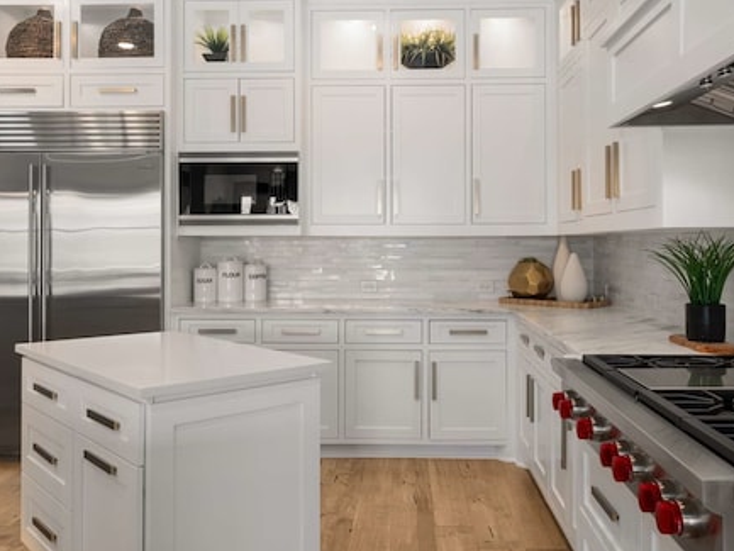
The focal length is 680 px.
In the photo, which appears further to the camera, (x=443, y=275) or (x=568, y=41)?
(x=443, y=275)

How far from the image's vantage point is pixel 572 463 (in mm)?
2287

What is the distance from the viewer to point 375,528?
3031 mm

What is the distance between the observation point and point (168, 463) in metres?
1.91

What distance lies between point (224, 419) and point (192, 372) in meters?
0.17

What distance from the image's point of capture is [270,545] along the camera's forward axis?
2.12 metres

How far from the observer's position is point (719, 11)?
1.37 m

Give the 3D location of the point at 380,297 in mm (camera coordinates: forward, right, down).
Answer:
(4462, 92, 141)

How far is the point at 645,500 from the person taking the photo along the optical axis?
1270mm

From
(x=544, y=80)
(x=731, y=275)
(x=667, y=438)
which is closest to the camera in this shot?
(x=667, y=438)

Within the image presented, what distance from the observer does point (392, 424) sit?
3.93 meters

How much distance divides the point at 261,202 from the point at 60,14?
1621 mm

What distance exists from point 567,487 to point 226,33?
3.15 m

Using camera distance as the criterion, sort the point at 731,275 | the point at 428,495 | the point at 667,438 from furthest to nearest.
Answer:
the point at 428,495 → the point at 731,275 → the point at 667,438

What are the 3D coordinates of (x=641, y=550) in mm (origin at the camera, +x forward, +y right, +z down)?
(1516, 611, 608)

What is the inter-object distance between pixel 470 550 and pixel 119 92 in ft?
10.2

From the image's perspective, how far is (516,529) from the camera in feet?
9.86

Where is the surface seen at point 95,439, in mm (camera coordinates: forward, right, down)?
(2105, -818, 494)

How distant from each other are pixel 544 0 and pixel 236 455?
330cm

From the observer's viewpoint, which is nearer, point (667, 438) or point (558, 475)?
point (667, 438)

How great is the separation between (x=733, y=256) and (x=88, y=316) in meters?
3.26

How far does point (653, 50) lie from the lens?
1.76m

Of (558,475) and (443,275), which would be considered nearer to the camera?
(558,475)
